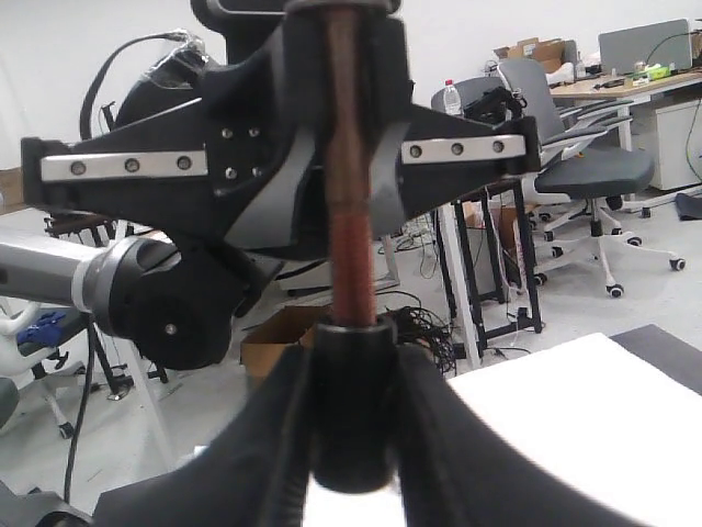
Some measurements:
The actual distance between pixel (482, 243) and the rusty bolt at (344, 197) is close to 2.5m.
The actual distance between the black sleeve at (352, 428) and pixel (246, 355) is close to 2.1m.
The actual distance between pixel (58, 421) and pixel (519, 17) is close to 4.0m.
